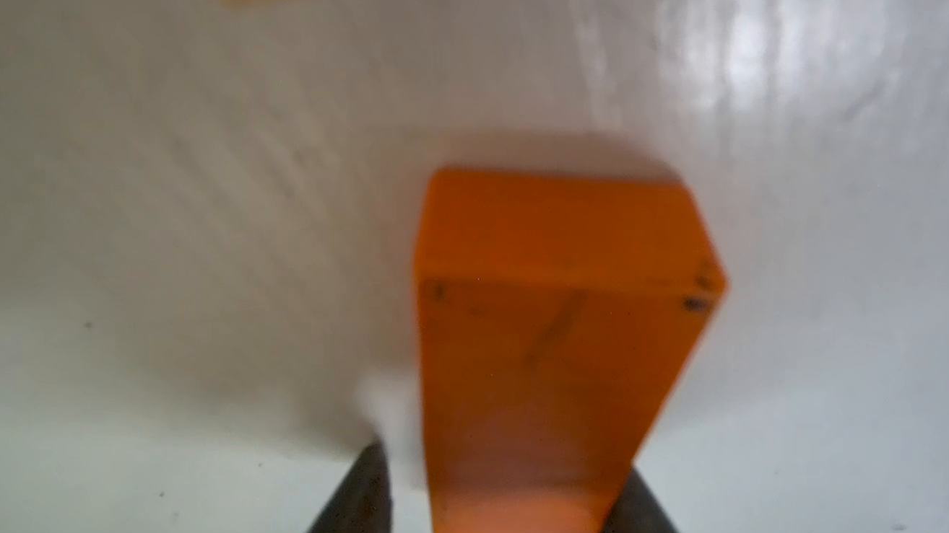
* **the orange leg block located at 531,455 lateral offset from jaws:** 5 mm to the right
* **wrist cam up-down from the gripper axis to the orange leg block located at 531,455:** 30 mm up
